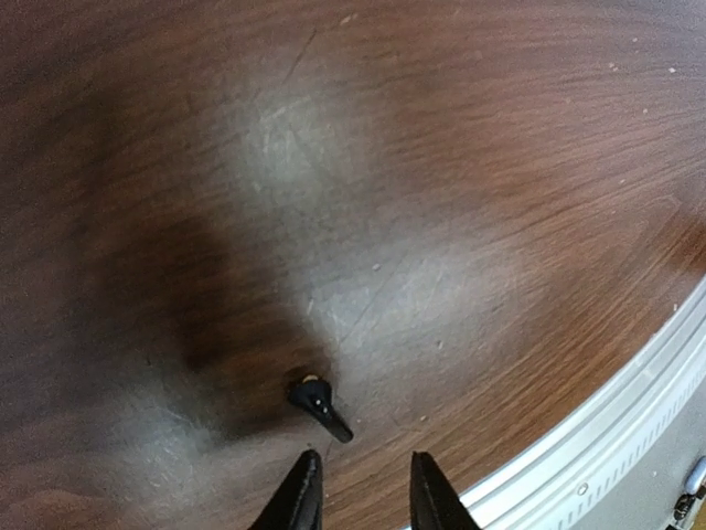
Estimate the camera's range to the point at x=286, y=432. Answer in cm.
12.4 cm
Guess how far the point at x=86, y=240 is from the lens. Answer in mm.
92 mm
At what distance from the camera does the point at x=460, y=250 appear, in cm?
13.6 cm
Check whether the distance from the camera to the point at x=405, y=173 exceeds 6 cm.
yes
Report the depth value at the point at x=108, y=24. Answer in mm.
81 mm
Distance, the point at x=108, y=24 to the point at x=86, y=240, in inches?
2.8 in
